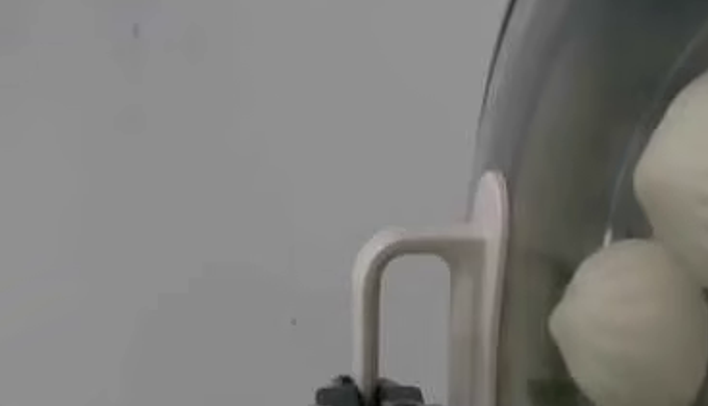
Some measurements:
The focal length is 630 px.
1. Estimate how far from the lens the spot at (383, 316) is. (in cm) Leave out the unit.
51.9
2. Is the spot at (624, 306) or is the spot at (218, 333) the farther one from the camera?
spot at (218, 333)
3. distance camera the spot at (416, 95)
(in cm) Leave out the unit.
50.1
